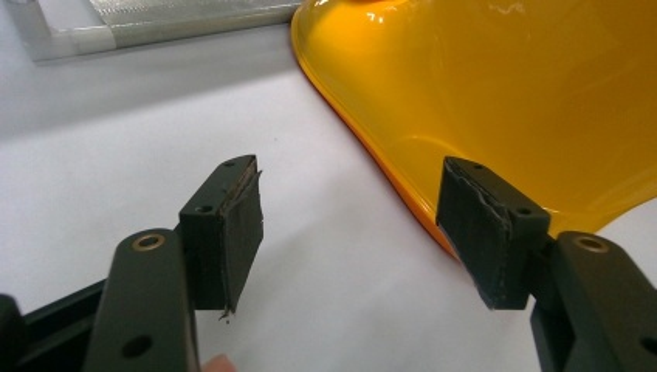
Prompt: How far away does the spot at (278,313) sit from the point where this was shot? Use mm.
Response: 122 mm

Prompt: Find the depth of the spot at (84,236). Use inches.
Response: 4.6 in

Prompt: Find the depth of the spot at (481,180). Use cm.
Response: 9.2 cm

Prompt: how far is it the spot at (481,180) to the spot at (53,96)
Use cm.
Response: 17.5 cm

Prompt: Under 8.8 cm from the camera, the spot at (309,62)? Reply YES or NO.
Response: NO

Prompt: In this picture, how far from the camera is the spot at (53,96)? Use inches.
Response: 5.7 in

